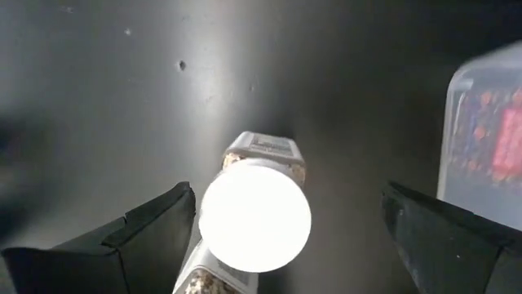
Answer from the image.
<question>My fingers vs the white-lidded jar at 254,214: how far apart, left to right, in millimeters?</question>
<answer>left 15 millimeters</answer>
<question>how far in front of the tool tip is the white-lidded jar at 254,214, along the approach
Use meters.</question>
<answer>0.018 meters</answer>
